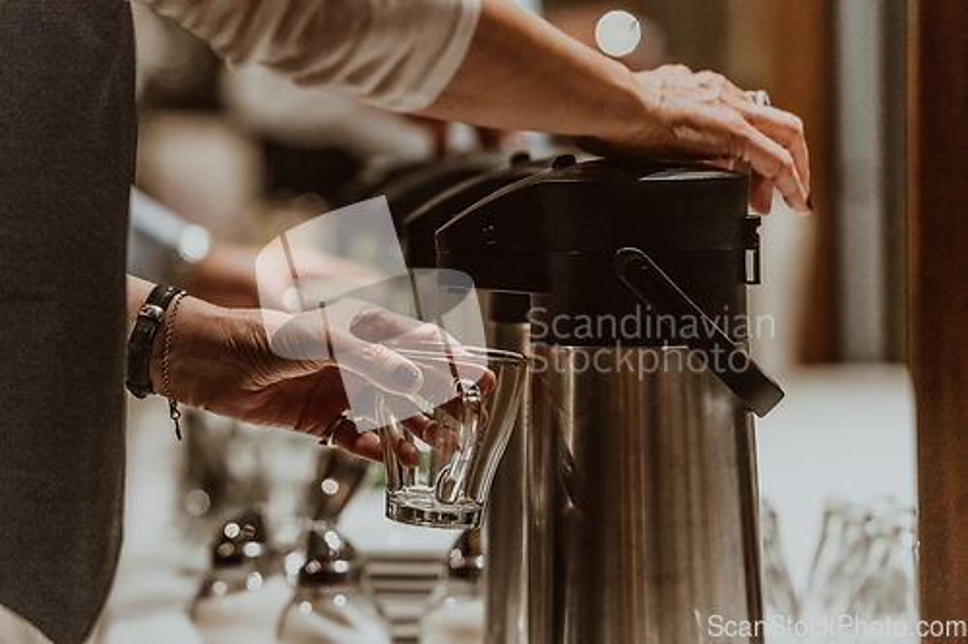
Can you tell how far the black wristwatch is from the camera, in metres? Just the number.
0.743
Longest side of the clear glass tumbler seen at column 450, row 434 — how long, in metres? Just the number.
0.092
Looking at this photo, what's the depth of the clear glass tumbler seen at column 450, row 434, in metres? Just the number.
0.688
